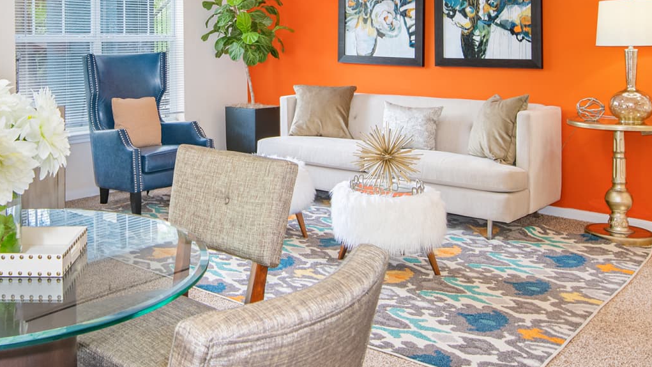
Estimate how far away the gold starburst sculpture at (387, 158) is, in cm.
460.2
